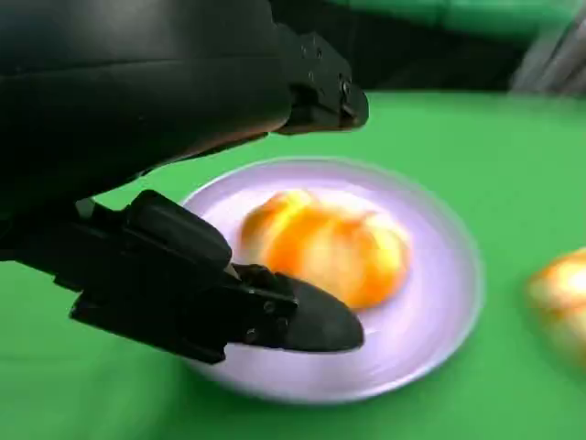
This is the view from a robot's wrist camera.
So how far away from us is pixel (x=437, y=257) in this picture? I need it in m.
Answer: 0.252 metres or so.
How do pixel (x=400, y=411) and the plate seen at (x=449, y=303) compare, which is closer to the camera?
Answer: Pixel (x=400, y=411) is closer to the camera.
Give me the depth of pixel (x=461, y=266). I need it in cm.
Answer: Estimated at 24.0 centimetres.
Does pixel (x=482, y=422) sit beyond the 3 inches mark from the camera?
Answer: yes
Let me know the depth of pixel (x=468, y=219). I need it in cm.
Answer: It's about 31.2 centimetres away.
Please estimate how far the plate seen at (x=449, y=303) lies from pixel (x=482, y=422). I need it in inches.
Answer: The distance is about 2.5 inches.
